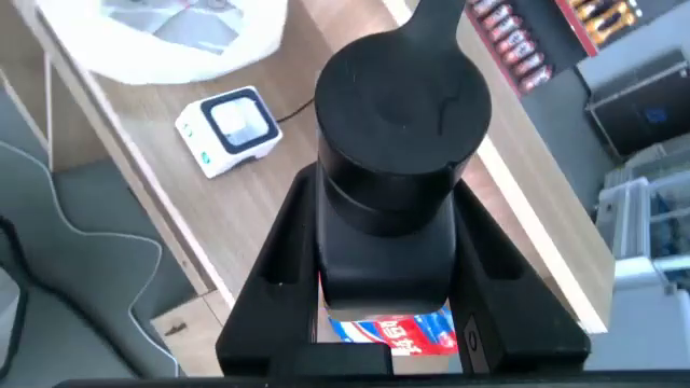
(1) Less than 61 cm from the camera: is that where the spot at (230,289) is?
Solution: yes
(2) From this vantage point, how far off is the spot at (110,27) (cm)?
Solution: 41.1
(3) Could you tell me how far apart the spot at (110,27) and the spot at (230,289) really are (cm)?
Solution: 34.3
